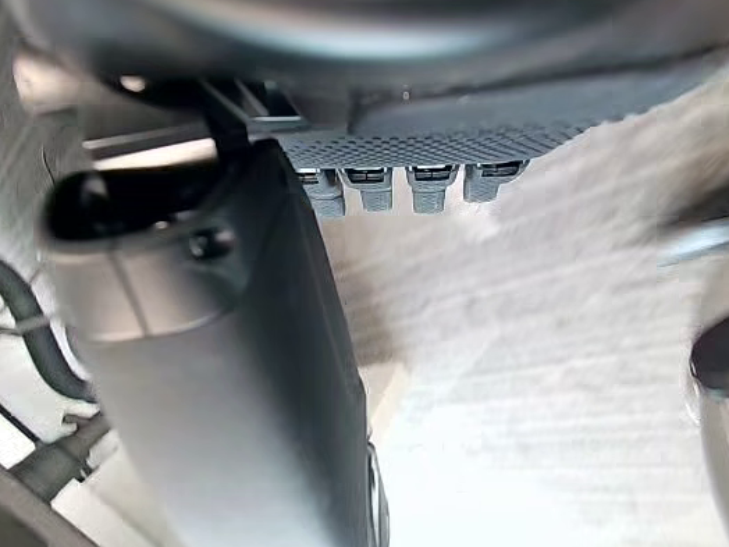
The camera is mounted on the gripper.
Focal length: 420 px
distance from camera to the point at column 575, row 125	7.1 cm
distance from camera to the point at column 361, row 146	8.7 cm
distance from camera to the point at column 404, row 151	8.8 cm
